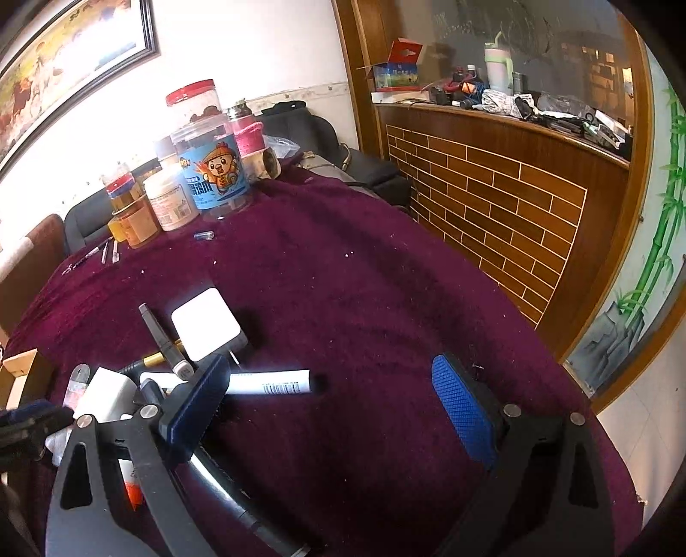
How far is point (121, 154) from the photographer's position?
43.81 inches

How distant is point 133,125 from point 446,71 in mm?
1714

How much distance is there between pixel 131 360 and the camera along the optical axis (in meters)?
0.192

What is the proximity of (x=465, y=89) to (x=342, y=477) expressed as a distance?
3.065 feet

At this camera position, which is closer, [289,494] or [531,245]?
[289,494]

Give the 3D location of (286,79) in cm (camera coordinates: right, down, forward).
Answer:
(-26.1, -123.3, 125.1)

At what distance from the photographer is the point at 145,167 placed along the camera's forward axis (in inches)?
43.99

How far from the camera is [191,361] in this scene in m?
0.165

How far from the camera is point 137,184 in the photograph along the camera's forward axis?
1.162 ft

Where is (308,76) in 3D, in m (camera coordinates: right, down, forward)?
(-0.125, -1.278, 1.283)

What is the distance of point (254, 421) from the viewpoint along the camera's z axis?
0.467 ft

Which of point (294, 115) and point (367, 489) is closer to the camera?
point (367, 489)

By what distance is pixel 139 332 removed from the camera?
22.0 cm

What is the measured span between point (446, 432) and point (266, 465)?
102 millimetres

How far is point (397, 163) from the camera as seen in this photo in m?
1.103

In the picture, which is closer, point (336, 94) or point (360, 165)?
point (360, 165)

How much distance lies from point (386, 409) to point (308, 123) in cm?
149.5

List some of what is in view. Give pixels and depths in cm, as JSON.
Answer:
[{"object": "white marker", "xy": [266, 383], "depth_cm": 14.8}, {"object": "wooden counter", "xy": [492, 205], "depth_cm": 65.8}, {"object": "white square box", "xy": [206, 330], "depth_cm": 17.2}, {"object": "grey pen", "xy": [160, 338], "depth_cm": 17.9}, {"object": "purple cloth", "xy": [365, 279], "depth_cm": 22.4}]
